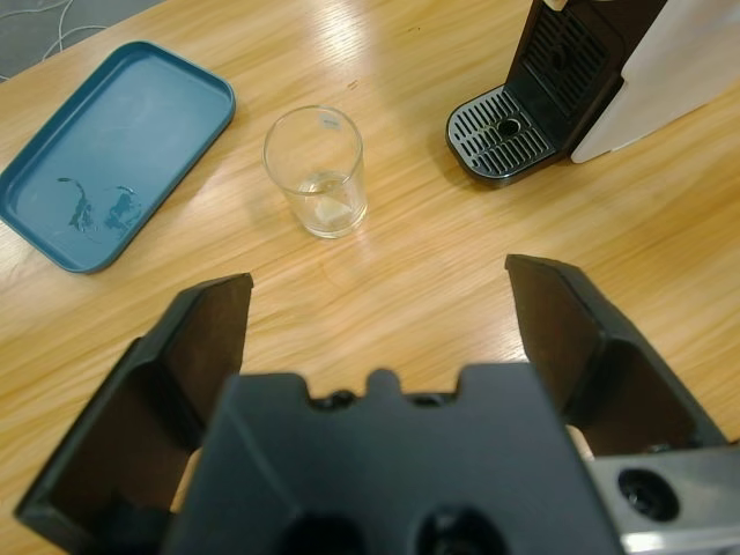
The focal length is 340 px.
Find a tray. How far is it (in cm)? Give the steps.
Pixel: (68, 197)
Edge pixels: (33, 246), (188, 61)
Apparent size = sqrt((188 - 33)^2 + (246 - 61)^2) = 241 px
True size: about 24.3 cm
Depth = focal length * true size / apparent size = 340 * 24.3 / 241 = 34.3 cm
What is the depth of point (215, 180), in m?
0.337
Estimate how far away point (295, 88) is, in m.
0.358
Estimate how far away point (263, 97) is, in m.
0.357
